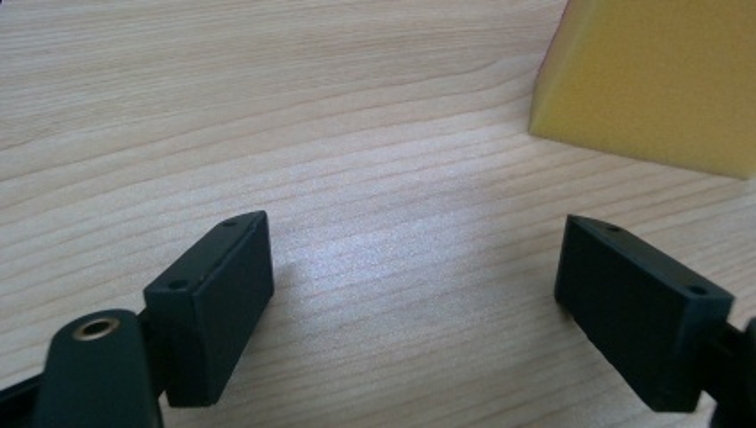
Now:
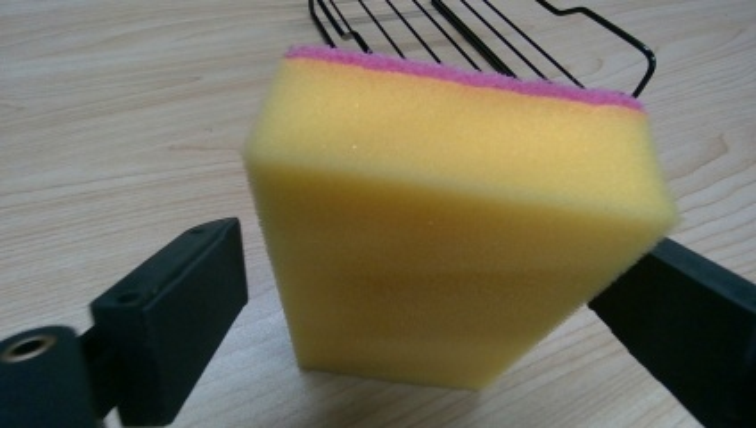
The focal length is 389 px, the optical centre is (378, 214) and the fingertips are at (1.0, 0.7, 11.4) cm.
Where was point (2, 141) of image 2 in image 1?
out of view
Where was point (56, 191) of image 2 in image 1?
out of view
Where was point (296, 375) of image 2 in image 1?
[527, 141]
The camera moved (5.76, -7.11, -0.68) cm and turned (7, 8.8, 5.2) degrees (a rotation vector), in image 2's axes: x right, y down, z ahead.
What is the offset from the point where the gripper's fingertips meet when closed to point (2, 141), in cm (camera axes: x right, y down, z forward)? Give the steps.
Match in image 1: out of view, so can't triangulate
Estimated depth ≈ 19.4 cm
Right of the camera ≈ -18.9 cm
Down from the camera ≈ -3.7 cm
Offset = (right, down, depth) - fingertips = (-18.9, -3.7, 19.4) - (1.0, 0.7, 11.4) = (-19.9, -4.4, 8.0) cm
Between the fingers? no
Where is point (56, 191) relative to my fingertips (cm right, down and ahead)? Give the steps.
Match in image 1: out of view, so can't triangulate
Estimated depth ≈ 18.0 cm
Right of the camera ≈ -15.1 cm
Down from the camera ≈ -1.1 cm
Offset = (right, down, depth) - fingertips = (-15.1, -1.1, 18.0) - (1.0, 0.7, 11.4) = (-16.1, -1.8, 6.6) cm
Between the fingers? no
